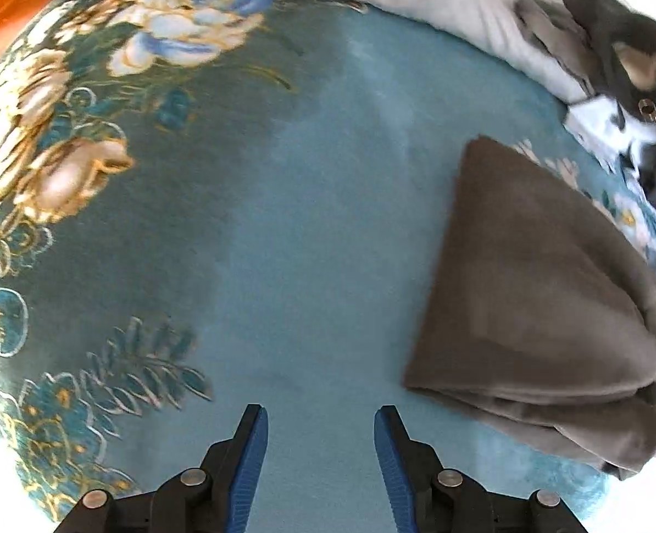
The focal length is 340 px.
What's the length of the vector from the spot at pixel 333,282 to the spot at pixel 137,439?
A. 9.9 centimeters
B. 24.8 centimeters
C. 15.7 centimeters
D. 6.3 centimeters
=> C
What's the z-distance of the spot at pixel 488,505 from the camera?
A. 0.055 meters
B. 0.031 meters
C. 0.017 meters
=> A
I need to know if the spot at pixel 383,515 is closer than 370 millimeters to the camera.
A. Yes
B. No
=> A
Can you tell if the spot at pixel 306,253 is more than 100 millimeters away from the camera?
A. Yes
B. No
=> A
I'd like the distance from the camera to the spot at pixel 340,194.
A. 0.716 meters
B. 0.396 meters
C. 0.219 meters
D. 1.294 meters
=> C
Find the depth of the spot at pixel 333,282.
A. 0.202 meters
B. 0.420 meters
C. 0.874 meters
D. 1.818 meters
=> A
